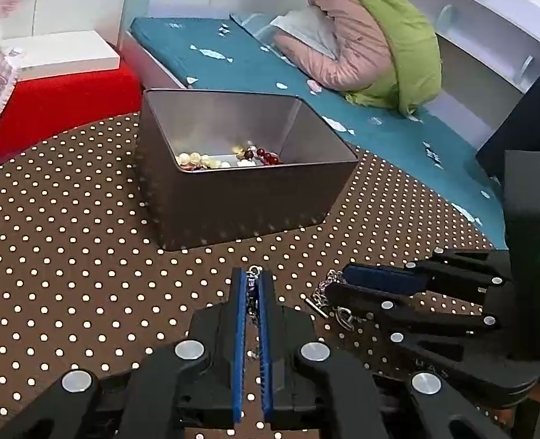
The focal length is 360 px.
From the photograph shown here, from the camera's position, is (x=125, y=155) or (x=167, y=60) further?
(x=167, y=60)

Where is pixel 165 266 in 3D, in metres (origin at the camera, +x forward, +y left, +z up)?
(0.222, 0.066, -0.030)

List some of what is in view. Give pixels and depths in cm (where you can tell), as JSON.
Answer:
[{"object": "grey metal tin", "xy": [245, 176], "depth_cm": 21.1}, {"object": "red seat", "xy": [57, 106], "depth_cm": 98.0}, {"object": "brown dotted round table", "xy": [28, 282], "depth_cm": 17.4}, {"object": "teal bed", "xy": [305, 90]}]

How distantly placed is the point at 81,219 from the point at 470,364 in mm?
243

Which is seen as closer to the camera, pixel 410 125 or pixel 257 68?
pixel 257 68

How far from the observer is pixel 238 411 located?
0.230 feet

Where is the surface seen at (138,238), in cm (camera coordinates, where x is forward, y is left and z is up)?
(22.9, 8.7, -1.3)

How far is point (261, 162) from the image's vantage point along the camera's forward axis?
33.3cm

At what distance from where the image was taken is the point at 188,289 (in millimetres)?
216

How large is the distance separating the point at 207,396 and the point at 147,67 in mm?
1310

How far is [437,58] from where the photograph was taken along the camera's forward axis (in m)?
1.280

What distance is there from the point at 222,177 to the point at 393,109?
1415 millimetres

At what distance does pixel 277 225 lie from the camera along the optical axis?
0.271 m

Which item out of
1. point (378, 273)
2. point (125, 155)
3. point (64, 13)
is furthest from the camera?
point (64, 13)

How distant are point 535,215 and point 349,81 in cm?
128.8

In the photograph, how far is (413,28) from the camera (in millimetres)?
1202

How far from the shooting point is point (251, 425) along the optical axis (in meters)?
0.168

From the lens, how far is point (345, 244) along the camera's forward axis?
0.974ft
